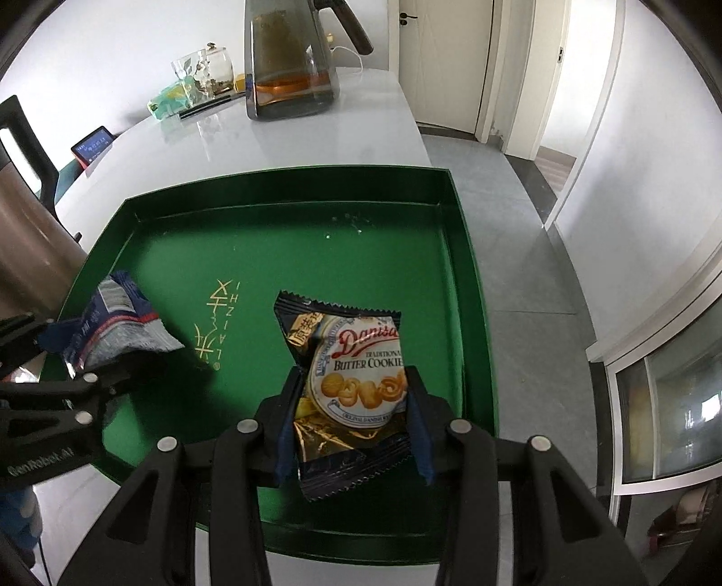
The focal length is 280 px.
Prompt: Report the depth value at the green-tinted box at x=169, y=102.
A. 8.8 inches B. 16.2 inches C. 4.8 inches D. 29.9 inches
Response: B.

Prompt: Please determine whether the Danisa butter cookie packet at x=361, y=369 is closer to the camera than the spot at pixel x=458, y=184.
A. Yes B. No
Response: A.

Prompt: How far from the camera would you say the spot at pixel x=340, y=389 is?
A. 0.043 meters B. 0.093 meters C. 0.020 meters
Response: B.

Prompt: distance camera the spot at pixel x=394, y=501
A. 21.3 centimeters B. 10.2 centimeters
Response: B.

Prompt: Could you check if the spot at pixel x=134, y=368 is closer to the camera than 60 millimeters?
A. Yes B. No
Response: B.

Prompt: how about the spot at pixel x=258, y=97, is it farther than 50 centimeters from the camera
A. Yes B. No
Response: B.

